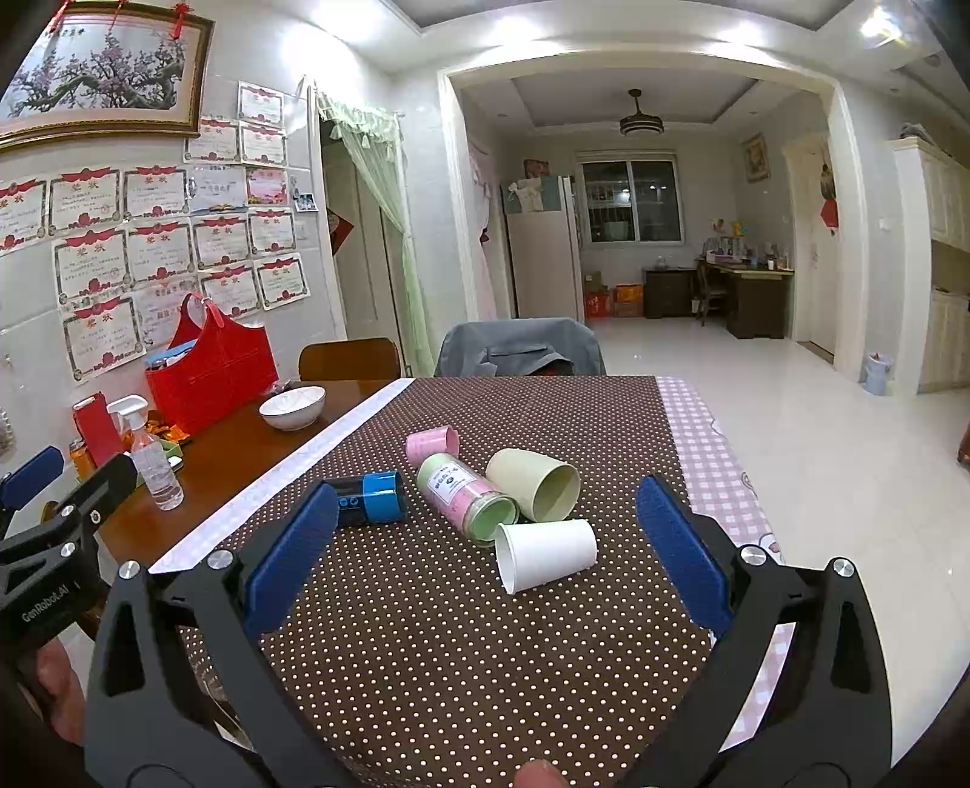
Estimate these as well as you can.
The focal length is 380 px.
The red bag at column 210, row 370 stays put while the pink-and-green cup at column 462, row 494 is moved to it. Is that move closer to the camera or farther from the camera?
Answer:
farther
Is the black-and-blue cup at column 370, row 499 located up or down from the red bag at column 210, row 370, as seen in the picture?
Answer:
down
Does sliding the pale green cup at column 534, row 485 across to the red bag at column 210, row 370 bring it closer to the camera or take it farther from the camera?
Answer:
farther
Imagine someone sliding the pink-and-green cup at column 462, row 494 over to the red bag at column 210, row 370. Right or left, in the image?
Answer:
left
